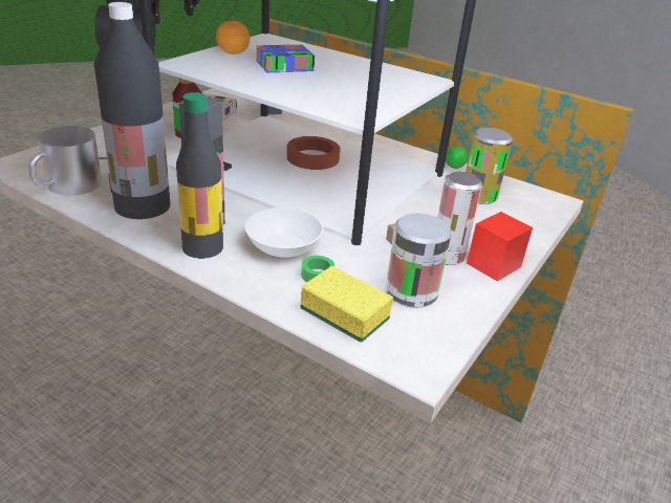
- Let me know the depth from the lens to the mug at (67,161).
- About 97.3 centimetres
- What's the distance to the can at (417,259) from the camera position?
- About 77.7 centimetres
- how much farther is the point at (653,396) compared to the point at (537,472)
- About 25.6 centimetres
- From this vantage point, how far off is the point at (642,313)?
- About 213.9 centimetres
